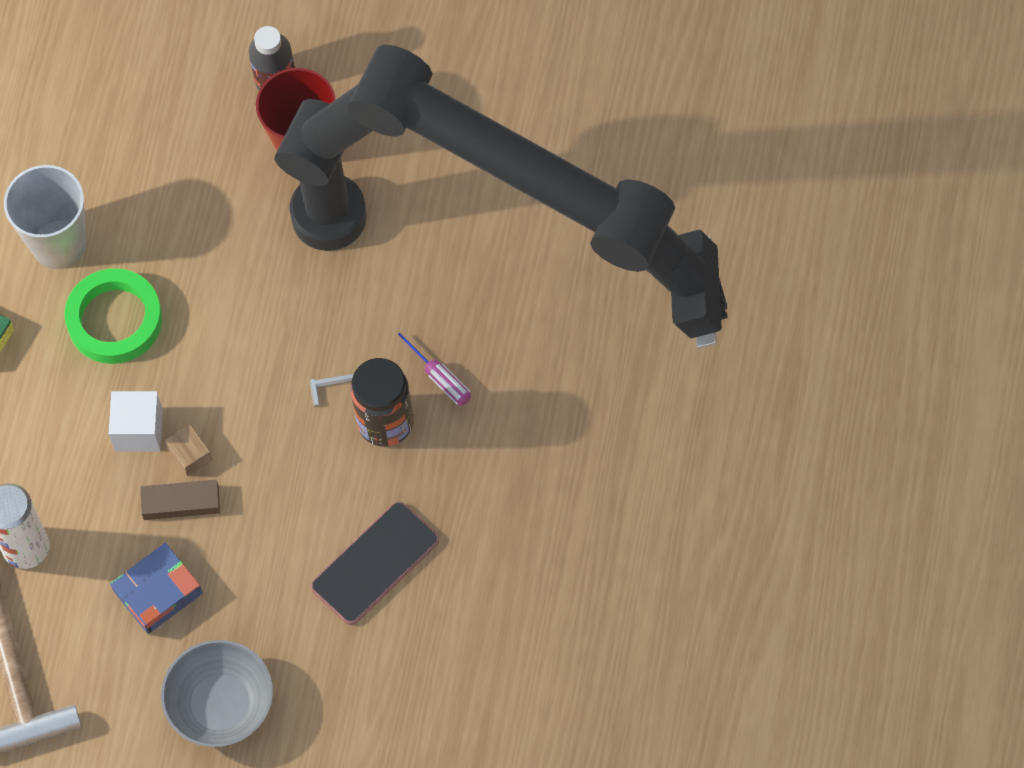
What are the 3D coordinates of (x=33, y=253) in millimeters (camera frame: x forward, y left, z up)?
(4152, 547, 149)

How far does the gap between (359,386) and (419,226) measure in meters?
0.280

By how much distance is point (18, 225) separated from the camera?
162.52 inches

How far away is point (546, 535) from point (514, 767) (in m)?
0.270

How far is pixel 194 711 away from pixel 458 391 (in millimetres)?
467

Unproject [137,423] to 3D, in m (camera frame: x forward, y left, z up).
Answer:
(4.045, 0.417, -0.044)

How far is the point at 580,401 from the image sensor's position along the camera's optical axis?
409.1cm

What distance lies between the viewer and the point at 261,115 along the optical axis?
4151mm

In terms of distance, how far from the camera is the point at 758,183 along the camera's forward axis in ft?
13.747

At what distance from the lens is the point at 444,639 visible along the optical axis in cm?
398.6

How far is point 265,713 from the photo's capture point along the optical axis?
3.923 meters

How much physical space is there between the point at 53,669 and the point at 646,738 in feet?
2.151

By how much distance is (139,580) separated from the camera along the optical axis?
3997 mm

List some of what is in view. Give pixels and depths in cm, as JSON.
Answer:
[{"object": "jar", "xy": [382, 402], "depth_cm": 397.4}, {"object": "block", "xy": [180, 499], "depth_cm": 404.3}]

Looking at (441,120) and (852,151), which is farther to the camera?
(852,151)

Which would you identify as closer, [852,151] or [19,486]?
[19,486]

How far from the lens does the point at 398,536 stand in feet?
13.212

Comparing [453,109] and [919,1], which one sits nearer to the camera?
[453,109]
